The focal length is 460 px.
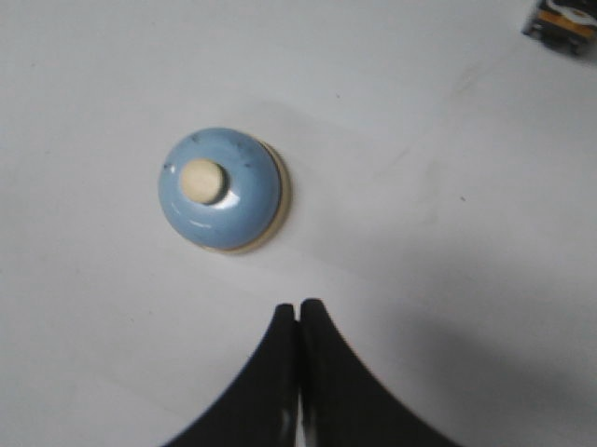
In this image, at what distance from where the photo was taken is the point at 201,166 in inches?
8.09

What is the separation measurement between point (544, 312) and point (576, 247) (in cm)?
3.5

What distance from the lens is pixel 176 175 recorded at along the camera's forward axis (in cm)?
21.3

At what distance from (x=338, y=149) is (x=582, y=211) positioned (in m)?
0.122

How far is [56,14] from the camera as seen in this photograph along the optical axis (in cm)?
27.0

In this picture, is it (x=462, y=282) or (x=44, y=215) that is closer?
(x=462, y=282)

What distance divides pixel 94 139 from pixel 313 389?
22.8 cm

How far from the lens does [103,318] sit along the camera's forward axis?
250 mm

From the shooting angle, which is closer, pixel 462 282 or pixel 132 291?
pixel 462 282

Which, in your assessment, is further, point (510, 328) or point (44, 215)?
point (44, 215)

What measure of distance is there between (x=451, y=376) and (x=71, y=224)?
0.709 ft

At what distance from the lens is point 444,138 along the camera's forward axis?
9.24 inches

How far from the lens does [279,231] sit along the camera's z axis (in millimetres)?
242

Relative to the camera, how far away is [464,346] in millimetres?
225

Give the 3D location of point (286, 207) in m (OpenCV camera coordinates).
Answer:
(-0.004, -0.003, 0.238)

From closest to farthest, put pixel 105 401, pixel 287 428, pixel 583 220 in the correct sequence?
pixel 287 428
pixel 583 220
pixel 105 401

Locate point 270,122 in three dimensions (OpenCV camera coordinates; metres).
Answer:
(-0.013, -0.049, 0.248)

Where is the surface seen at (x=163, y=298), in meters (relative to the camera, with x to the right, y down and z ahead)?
(-0.071, 0.046, 0.247)

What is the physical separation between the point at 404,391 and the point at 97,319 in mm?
165

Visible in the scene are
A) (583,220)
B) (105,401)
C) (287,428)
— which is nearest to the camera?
(287,428)

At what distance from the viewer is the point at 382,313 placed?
23.1cm

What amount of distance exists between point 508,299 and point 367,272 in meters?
0.068

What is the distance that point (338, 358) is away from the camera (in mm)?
85
